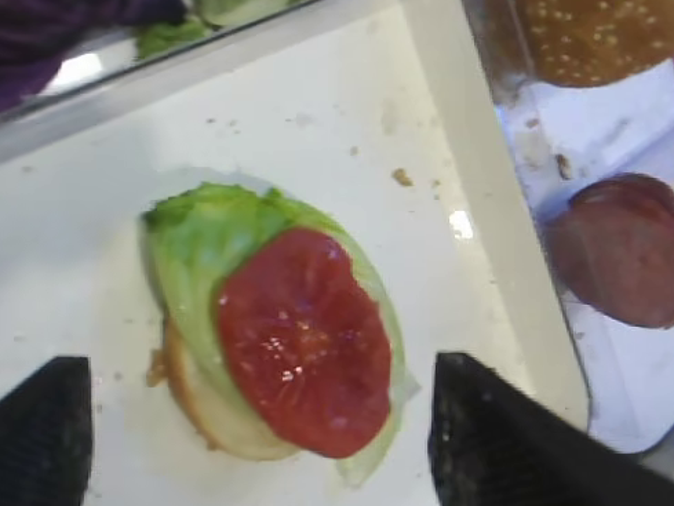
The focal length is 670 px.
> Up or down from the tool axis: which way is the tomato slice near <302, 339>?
down
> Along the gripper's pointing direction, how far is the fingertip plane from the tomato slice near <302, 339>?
9.5 cm
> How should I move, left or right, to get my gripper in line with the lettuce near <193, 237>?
left
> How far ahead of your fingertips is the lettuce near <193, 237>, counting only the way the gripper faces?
10.3 cm
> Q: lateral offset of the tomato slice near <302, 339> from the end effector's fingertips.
right by 1.5 cm
